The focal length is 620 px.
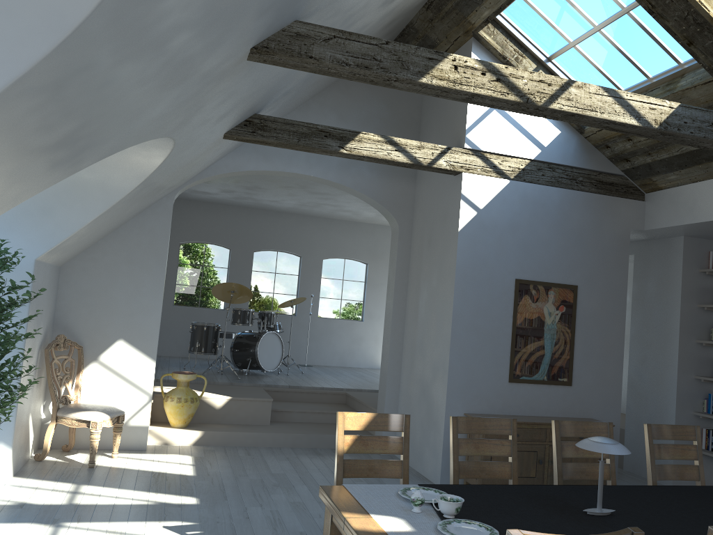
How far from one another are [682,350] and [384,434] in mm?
3452

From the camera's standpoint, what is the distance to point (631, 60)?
5690 mm

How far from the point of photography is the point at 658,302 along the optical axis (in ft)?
23.5

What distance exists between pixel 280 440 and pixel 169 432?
4.02ft

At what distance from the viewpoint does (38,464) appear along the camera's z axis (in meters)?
5.55

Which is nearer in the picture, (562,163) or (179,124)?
(179,124)

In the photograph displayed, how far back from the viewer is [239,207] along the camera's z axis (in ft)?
39.1

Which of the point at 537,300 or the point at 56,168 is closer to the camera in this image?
the point at 56,168

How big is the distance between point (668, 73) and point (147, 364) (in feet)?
18.9

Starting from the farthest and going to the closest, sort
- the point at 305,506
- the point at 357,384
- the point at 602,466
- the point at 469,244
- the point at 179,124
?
1. the point at 357,384
2. the point at 469,244
3. the point at 305,506
4. the point at 179,124
5. the point at 602,466

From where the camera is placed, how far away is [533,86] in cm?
418

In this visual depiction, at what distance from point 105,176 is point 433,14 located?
3.64 metres

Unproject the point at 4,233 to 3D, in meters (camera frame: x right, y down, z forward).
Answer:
(-2.88, -0.28, 5.06)

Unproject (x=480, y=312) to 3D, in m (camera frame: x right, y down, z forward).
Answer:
(1.24, 0.45, 6.16)

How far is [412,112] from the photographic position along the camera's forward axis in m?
7.43

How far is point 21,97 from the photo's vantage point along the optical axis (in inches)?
89.4

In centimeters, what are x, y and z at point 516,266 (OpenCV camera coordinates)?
(164, -1, 630)

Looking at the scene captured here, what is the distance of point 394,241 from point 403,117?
4.88 feet

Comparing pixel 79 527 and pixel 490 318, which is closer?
pixel 79 527

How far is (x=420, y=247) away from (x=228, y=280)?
18.8 ft

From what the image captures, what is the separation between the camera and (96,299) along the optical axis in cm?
634

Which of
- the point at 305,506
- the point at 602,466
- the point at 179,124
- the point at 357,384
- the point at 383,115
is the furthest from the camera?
the point at 357,384

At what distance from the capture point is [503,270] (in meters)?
6.25
